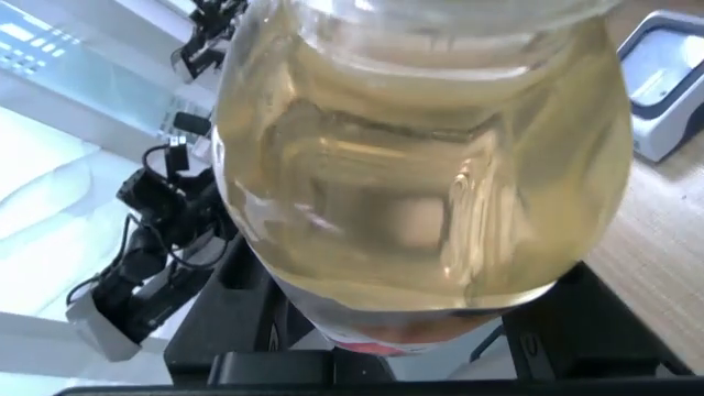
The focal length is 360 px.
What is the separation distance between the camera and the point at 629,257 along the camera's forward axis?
0.354 meters

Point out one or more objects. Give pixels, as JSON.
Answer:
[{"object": "bottle", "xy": [424, 165]}]

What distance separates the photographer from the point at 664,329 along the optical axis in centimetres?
31.3

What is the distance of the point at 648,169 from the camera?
374 millimetres

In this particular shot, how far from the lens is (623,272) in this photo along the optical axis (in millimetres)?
354
